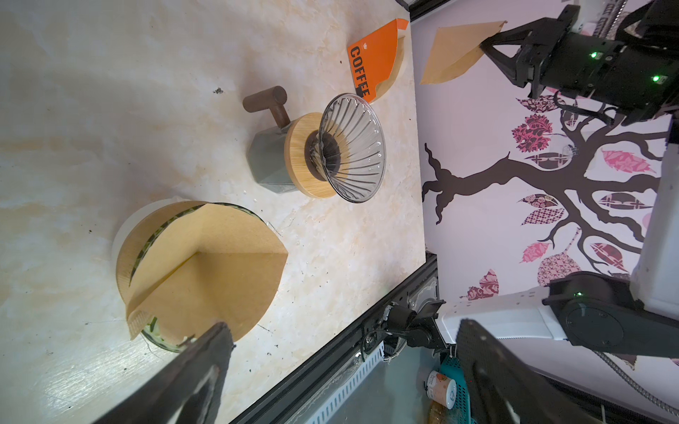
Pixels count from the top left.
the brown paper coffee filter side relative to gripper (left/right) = right
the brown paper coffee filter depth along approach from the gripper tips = 36.1 centimeters
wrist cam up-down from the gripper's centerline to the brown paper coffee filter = up by 11.3 centimeters
